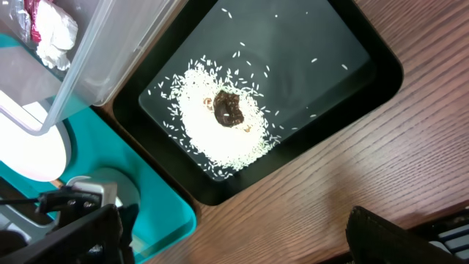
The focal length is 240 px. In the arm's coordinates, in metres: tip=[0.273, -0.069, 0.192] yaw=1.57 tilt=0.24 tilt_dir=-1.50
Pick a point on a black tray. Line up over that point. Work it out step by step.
Black tray: at (363, 89)
Going straight down, the gripper lands at: (275, 88)
Gap right in the image ≈ 0.089 m
Gap up in the image ≈ 0.006 m
Image right, in the arm's axes = (cos(yaw), sin(yaw)) = (cos(1.57), sin(1.57)) = (0.001, 1.000)
Image up, in the arm's axes = (-sin(yaw), cos(yaw)) = (-1.000, 0.001)
Move = gap right · image right + gap up · image up = 0.089 · (0.001, 1.000) + 0.006 · (-1.000, 0.001) = (-0.006, 0.089) m
New position = tip + move = (0.273, -0.069) + (-0.006, 0.089) = (0.267, 0.020) m
Length of the move = √((-0.006)² + 0.089²) = 0.089 m
Lined up to begin with (within 0.02 m)? 0.089 ≥ 0.02, so no
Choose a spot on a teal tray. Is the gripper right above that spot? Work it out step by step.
Teal tray: at (166, 220)
Going straight down, the gripper lands at: (275, 88)
Gap right in the image ≈ -0.170 m
Gap up in the image ≈ -0.247 m
Image right, in the arm's axes = (cos(yaw), sin(yaw)) = (cos(1.57), sin(1.57)) = (0.001, 1.000)
Image up, in the arm's axes = (-sin(yaw), cos(yaw)) = (-1.000, 0.001)
Move = gap right · image right + gap up · image up = -0.170 · (0.001, 1.000) + (-0.247) · (-1.000, 0.001) = (0.247, -0.170) m
New position = tip + move = (0.273, -0.069) + (0.247, -0.170) = (0.520, -0.239) m
Length of the move = √(0.247² + (-0.170)²) = 0.300 m
Lined up (within 0.02 m)? 0.300 ≥ 0.02, so no
